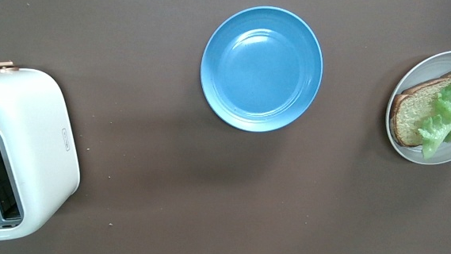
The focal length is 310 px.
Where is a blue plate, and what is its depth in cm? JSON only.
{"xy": [261, 64], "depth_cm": 51.3}
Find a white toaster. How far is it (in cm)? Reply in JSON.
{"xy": [5, 112], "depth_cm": 37.4}
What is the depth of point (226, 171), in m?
0.577
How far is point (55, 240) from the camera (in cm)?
61.5
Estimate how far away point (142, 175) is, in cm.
57.5
